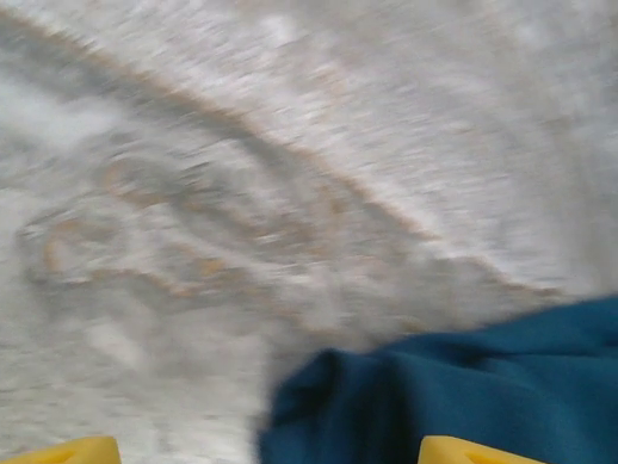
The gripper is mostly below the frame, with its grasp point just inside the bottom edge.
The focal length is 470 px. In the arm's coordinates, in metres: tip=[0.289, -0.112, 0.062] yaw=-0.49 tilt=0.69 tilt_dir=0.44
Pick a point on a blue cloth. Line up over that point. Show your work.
Blue cloth: at (536, 396)
Spot straight below the gripper: (195, 419)
Offset right in the picture ≈ 0.104 m
Offset up in the picture ≈ 0.003 m
Picture right, in the arm's axes = (cos(yaw), sin(yaw)) = (cos(-0.49), sin(-0.49)) = (0.882, -0.471)
Picture up, in the arm's axes = (-sin(yaw), cos(yaw)) = (0.471, 0.882)
Move = offset right × picture right + offset up × picture up = 0.104 × (0.882, -0.471) + 0.003 × (0.471, 0.882) = (0.093, -0.046) m
Target = tip + move = (0.289, -0.112) + (0.093, -0.046) = (0.382, -0.158) m
Length of the move = √(0.093² + (-0.046)²) = 0.104 m
Lined up before moving (within 0.02 m)? 0.104 ≥ 0.02, so no
